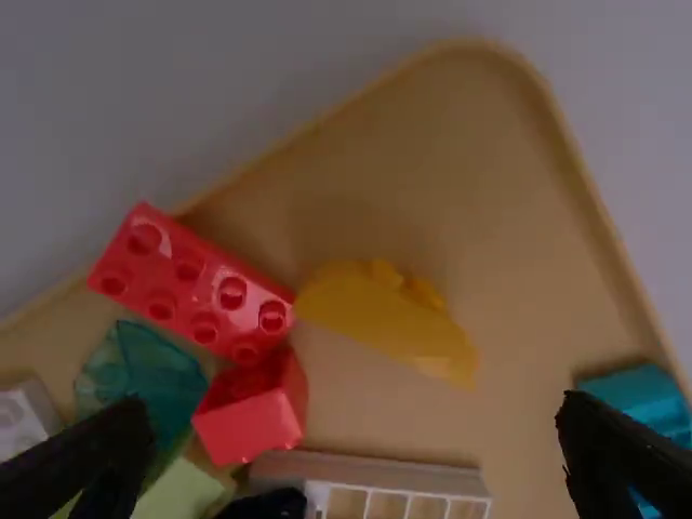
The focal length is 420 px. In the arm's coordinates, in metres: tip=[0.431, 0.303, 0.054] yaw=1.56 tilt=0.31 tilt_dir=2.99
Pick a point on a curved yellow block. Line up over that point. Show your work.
Curved yellow block: at (384, 316)
Where the gripper would land: (351, 351)
Error right in the picture ~ 0.011 m
Error up in the picture ~ 0.011 m
Picture right, in the arm's axes = (cos(yaw), sin(yaw)) = (cos(1.56), sin(1.56)) = (0.011, 1.000)
Picture up, in the arm's axes = (-sin(yaw), cos(yaw)) = (-1.000, 0.011)
Move = error right * picture right + error up * picture up = 0.011 * (0.011, 1.000) + 0.011 * (-1.000, 0.011) = (-0.011, 0.011) m
New position = tip + move = (0.431, 0.303) + (-0.011, 0.011) = (0.420, 0.314) m
Distance to move = sqrt((-0.011)**2 + 0.011**2) = 0.016 m
Lined up already (within 0.02 m)? 0.016 < 0.02, so yes
